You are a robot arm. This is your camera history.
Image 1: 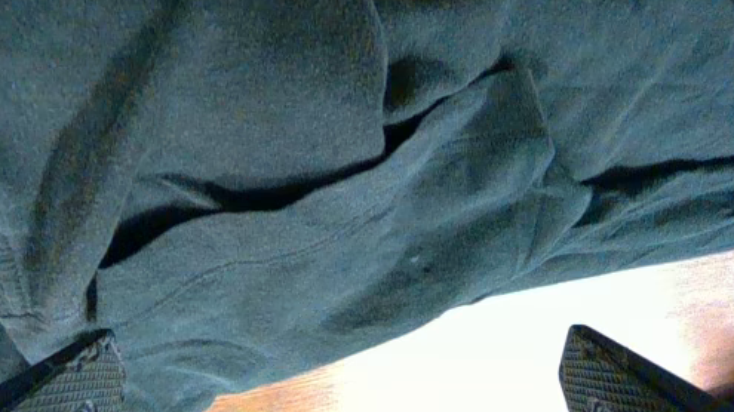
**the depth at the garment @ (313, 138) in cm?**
14.9cm

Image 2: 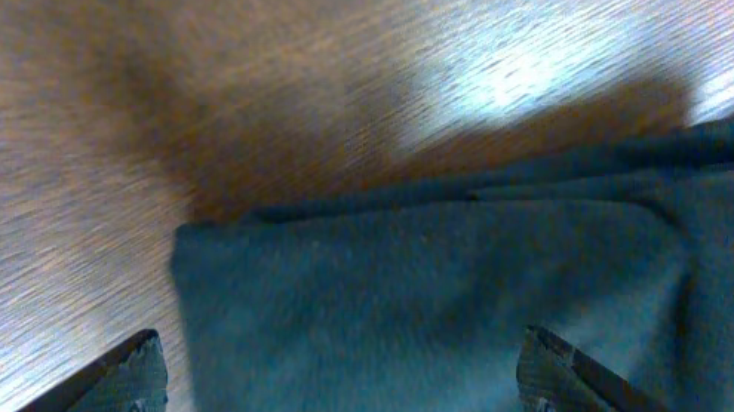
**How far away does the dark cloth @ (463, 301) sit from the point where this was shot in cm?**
14.2cm

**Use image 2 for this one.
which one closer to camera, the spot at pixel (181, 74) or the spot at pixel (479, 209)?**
the spot at pixel (181, 74)

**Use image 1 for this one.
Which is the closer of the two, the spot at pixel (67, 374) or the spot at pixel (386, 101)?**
the spot at pixel (67, 374)

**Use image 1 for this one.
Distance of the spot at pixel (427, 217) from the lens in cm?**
19.4cm

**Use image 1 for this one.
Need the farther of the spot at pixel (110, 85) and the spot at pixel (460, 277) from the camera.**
the spot at pixel (460, 277)

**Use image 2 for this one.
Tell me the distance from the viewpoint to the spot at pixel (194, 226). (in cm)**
12.3cm

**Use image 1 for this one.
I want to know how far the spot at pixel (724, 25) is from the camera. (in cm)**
18.8cm

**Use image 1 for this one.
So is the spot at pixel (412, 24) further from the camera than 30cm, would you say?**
nope

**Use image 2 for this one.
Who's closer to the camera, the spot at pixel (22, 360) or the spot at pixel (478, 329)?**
the spot at pixel (22, 360)

